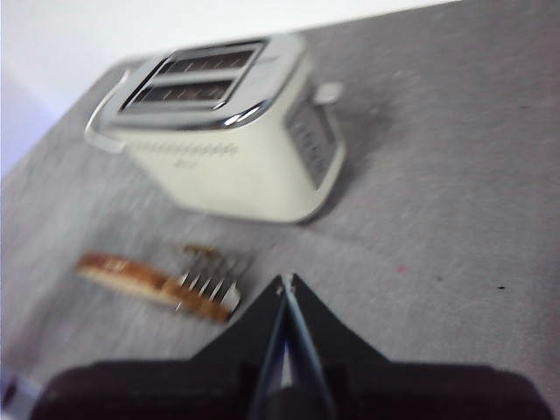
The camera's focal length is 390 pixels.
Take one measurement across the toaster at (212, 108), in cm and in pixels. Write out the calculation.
Real span ≈ 20.6 cm
Opposite edges: (209, 45), (219, 214)
Apparent span = √((219 - 209)² + (214 - 45)²) = 169 px
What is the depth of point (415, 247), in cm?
41.4
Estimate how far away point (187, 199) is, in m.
0.537
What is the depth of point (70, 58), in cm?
113.6
